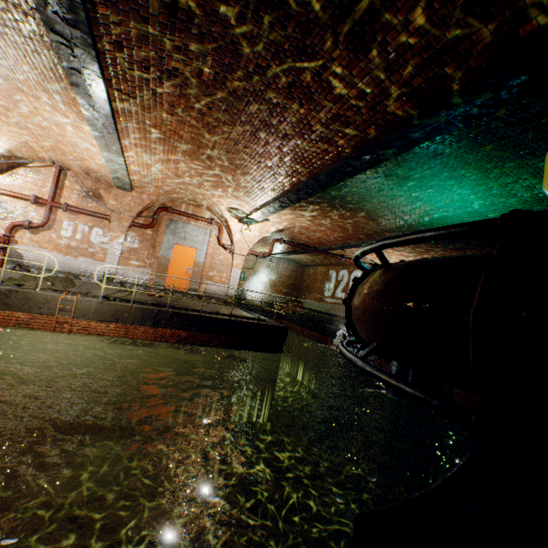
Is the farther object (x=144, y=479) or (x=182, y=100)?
(x=144, y=479)

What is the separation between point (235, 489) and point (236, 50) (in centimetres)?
1156

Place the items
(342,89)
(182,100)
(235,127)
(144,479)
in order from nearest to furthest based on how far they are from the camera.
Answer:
(342,89), (182,100), (235,127), (144,479)

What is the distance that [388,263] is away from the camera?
255 cm

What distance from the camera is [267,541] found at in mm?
7520

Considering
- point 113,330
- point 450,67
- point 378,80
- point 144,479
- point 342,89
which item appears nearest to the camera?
point 450,67

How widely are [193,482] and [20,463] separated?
16.4 ft

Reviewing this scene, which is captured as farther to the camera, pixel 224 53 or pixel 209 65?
pixel 209 65

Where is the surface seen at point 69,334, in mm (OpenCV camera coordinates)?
(-6807, 2012, 9133)

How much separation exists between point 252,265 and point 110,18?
21387 mm

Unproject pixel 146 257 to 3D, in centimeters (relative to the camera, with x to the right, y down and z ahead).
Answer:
(-568, -75, 1224)

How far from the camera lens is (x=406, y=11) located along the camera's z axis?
3012 millimetres

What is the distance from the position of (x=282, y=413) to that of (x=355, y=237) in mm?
10312

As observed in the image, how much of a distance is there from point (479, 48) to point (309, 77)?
2.16 m

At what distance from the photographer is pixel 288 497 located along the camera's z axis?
30.4ft

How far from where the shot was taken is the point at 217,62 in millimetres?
4266

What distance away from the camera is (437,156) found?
5.44 m

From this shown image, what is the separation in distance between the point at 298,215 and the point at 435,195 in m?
5.08

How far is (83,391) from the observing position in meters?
9.45

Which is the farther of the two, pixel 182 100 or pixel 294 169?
pixel 294 169

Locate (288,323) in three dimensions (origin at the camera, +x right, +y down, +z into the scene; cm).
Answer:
(122, 402, 2238)

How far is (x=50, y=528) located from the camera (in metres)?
6.70

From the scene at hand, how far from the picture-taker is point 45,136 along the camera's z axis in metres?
8.27
